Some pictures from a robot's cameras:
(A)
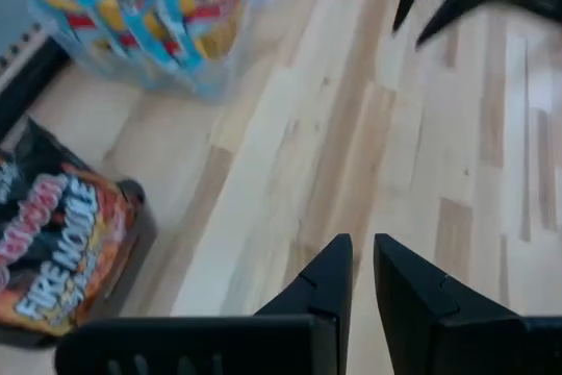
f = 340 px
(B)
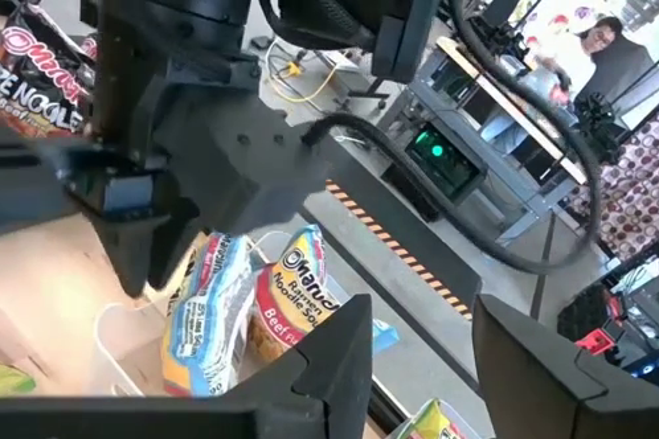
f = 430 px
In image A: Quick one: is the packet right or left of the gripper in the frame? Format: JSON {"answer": "left"}
